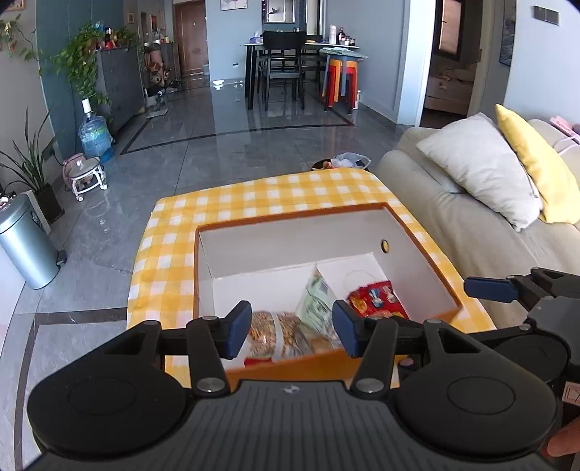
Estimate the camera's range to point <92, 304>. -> 83.3 centimeters
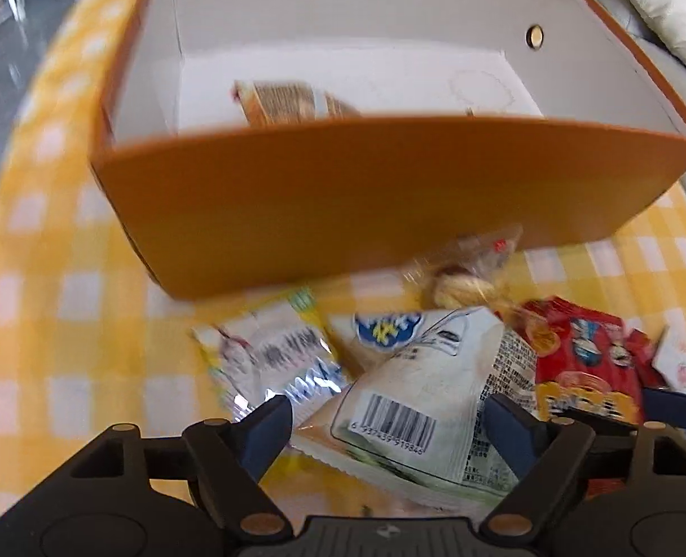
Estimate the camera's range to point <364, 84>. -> 29.5 centimeters
